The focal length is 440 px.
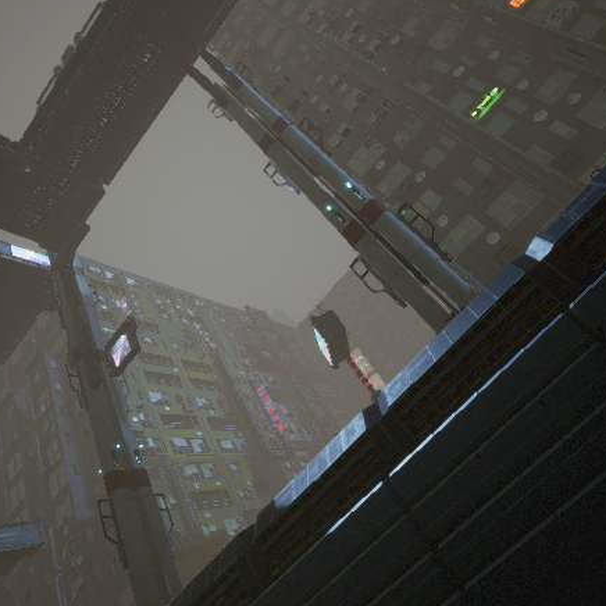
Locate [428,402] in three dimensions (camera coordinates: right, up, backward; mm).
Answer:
(3317, -2604, -11451)

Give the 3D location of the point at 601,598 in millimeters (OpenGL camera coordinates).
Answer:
(5708, -5648, -8152)

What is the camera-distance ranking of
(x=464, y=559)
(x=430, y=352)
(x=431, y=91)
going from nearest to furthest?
1. (x=464, y=559)
2. (x=430, y=352)
3. (x=431, y=91)

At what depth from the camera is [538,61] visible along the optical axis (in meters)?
23.5

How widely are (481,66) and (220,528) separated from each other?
4118 cm

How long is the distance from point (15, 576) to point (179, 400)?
19.8 m

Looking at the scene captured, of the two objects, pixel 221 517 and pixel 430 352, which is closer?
pixel 430 352

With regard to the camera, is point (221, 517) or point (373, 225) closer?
point (373, 225)

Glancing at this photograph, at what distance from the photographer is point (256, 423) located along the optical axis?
5249cm

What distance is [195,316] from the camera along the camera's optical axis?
6790cm

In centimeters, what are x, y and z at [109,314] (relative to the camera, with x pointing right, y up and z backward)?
(-2266, -139, -5445)

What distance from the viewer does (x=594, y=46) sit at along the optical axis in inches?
802

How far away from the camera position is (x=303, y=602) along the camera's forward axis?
11967 millimetres

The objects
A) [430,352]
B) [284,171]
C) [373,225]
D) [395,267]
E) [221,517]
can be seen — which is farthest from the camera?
[221,517]

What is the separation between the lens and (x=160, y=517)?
23.1 m

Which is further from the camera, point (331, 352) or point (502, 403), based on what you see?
point (331, 352)

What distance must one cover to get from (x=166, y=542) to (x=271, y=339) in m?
51.7

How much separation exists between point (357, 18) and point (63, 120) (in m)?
21.0

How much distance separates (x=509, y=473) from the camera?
9.51 m

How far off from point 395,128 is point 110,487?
26.3 metres

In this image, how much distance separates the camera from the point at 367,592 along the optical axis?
35.3ft

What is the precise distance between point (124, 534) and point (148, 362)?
3191 centimetres

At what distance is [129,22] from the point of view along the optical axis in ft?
89.8
